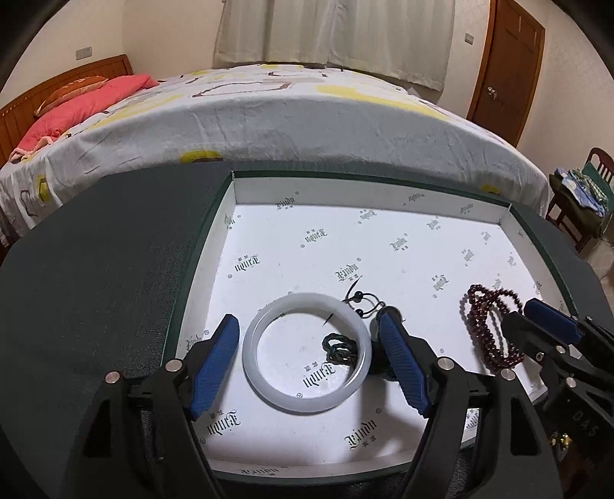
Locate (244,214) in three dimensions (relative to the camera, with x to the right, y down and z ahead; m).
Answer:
(-0.058, -0.038, 0.202)

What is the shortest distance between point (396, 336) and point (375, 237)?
0.114 meters

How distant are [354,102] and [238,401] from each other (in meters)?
0.396

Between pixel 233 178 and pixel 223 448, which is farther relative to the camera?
pixel 233 178

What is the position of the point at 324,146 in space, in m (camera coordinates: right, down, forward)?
(0.022, -0.172, 0.340)

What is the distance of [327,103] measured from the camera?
309mm

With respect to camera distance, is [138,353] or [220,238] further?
[220,238]

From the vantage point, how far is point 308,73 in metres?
0.737

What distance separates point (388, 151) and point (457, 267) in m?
0.244

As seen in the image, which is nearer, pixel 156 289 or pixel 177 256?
pixel 156 289

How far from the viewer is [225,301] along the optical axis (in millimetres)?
144

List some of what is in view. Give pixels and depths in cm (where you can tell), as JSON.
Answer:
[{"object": "white jade bangle", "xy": [307, 399]}, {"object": "bed", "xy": [288, 127], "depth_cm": 32.4}, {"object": "dark green cloth", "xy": [108, 269], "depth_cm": 15.6}, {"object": "white-lined box", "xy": [345, 246], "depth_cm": 18.6}, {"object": "wooden door", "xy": [507, 69]}, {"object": "chair", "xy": [573, 209]}]

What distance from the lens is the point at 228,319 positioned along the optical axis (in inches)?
4.26

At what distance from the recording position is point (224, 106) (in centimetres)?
30.5

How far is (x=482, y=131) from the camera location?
414 millimetres

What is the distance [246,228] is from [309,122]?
23.2cm

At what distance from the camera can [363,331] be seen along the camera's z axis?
0.123 m

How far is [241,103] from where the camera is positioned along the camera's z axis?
304 mm
